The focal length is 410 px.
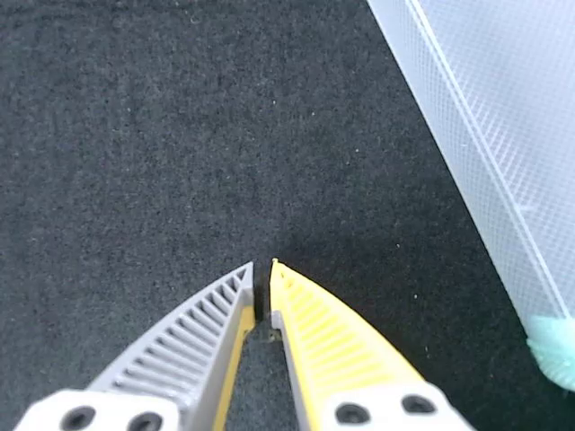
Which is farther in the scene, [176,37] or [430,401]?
[176,37]

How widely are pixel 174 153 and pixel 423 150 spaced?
8.4 centimetres

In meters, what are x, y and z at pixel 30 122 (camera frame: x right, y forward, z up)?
(-0.089, 0.148, 0.031)

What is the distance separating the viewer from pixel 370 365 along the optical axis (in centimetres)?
8.4

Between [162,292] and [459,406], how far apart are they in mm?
101

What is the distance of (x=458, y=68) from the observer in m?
0.130

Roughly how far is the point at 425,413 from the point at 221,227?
85mm

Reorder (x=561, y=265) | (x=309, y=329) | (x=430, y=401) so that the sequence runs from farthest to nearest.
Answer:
(x=561, y=265) > (x=309, y=329) > (x=430, y=401)

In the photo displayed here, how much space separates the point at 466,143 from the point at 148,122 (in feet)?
0.344

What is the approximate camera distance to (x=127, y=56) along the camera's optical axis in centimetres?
14.6

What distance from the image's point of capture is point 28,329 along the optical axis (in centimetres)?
14.1

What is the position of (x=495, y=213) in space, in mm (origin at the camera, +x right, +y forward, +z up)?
(66, 125, -1)

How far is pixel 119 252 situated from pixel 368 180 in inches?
3.46

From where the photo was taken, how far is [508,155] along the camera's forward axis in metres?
0.127

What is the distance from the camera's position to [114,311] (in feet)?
0.454

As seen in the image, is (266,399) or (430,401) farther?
(266,399)

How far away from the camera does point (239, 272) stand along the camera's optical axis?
11.7 cm

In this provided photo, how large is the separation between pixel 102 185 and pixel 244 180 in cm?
5.0

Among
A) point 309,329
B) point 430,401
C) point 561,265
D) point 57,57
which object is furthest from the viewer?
point 57,57

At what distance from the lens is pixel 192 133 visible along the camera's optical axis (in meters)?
0.141

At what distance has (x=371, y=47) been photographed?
138mm

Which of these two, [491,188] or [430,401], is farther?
[491,188]

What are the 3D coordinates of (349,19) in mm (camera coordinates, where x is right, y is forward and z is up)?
(24, 139, 65)
